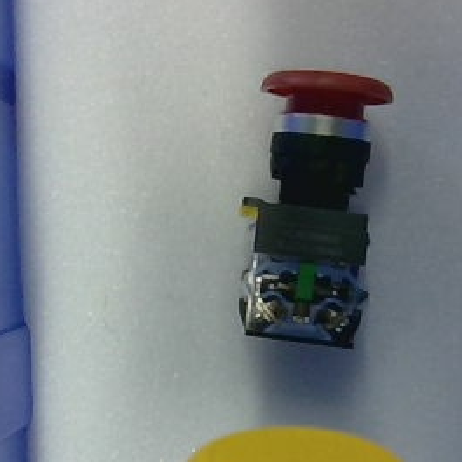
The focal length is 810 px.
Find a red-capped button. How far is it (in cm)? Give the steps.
Pixel: (314, 93)
Edge pixels: (262, 87), (392, 100)
Size in pixels = sqrt((392 - 262)^2 + (100 - 87)^2) = 131 px
Actual size: about 3.7 cm
Distance from the camera = focal length * actual size / size in pixels = 810 * 3.7 / 131 = 22.9 cm
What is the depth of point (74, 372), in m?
0.269
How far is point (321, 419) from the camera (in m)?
0.266
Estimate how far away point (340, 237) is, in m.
0.231
